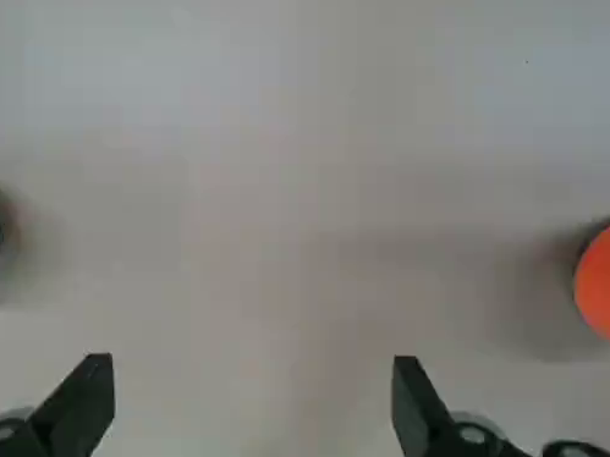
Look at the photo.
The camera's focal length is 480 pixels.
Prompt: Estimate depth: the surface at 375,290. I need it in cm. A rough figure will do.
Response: around 67 centimetres

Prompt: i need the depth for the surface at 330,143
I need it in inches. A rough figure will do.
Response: around 25 inches

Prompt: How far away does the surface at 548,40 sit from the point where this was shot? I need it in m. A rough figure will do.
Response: around 0.60 metres

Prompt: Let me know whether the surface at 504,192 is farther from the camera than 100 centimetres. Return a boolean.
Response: false

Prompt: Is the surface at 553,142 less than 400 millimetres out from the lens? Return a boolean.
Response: false

